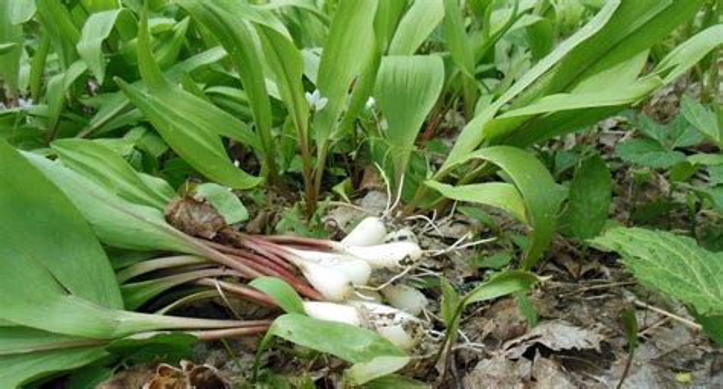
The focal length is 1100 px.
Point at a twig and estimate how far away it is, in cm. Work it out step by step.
Pixel: (668, 315)
Edge pixels: (633, 301), (702, 328)
Size in pixels = sqrt((702 - 633)**2 + (328 - 301)**2) = 74 px
True size ~ 5.2 cm
Depth = focal length * true size / size in pixels = 1100 * 5.2 / 74 = 77.3 cm
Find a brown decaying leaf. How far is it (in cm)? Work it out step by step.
Pixel: (554, 339)
Edge pixels: (502, 347), (601, 334)
Size in pixels = sqrt((601 - 502)**2 + (347 - 334)**2) = 100 px
True size ~ 7.0 cm
Depth = focal length * true size / size in pixels = 1100 * 7.0 / 100 = 77.0 cm
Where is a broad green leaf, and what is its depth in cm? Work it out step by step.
Pixel: (566, 106)
Edge pixels: (484, 130), (661, 83)
Size in pixels = sqrt((661 - 484)**2 + (130 - 83)**2) = 183 px
True size ~ 12.8 cm
Depth = focal length * true size / size in pixels = 1100 * 12.8 / 183 = 76.9 cm
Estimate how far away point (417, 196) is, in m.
0.874
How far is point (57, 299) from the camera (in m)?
0.706
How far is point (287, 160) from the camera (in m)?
0.951
